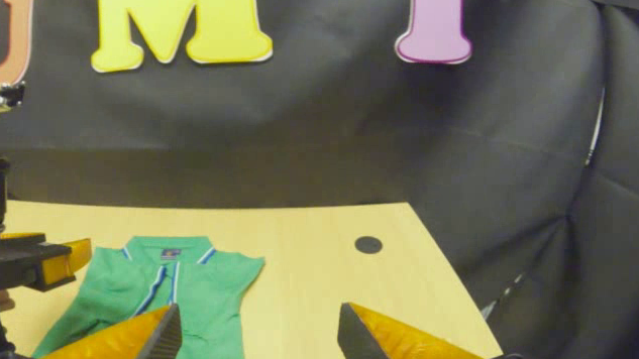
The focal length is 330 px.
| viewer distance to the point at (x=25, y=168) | 53.6 centimeters. |
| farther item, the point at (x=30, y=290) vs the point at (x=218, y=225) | The point at (x=218, y=225). |
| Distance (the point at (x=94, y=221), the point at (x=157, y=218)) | 15.4 centimeters. |
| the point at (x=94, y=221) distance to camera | 58.2 centimeters. |
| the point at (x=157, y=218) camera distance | 62.7 centimeters. |
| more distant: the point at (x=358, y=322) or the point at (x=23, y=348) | The point at (x=23, y=348). |
